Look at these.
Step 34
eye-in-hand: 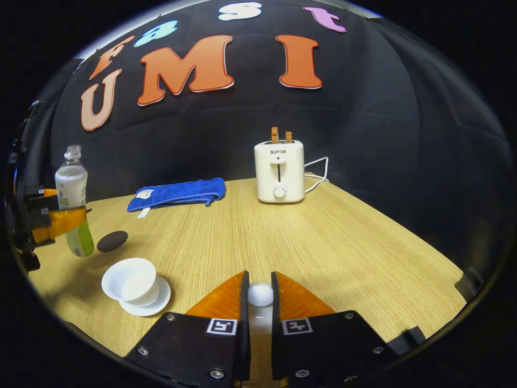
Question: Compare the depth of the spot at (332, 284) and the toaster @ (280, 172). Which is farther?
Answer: The toaster @ (280, 172)

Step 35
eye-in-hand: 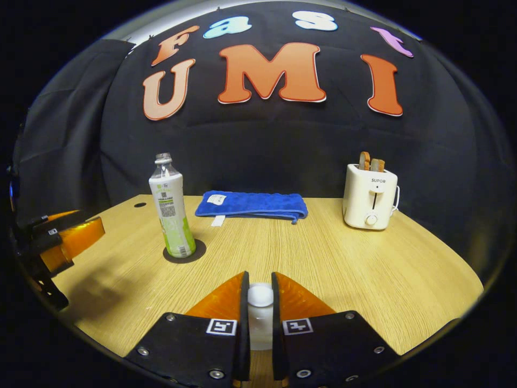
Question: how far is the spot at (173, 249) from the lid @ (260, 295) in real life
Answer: 8.9 in

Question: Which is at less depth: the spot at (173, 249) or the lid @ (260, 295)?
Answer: The lid @ (260, 295)

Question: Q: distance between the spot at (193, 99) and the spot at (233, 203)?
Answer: 18.1 in

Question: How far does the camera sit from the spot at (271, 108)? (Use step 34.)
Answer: 21.2 in

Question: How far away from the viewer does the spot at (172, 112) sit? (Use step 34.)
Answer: 19.4 in

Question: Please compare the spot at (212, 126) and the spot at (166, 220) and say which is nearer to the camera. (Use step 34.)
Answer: The spot at (166, 220)

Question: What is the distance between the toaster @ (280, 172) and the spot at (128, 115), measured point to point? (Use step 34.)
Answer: 24.3 in

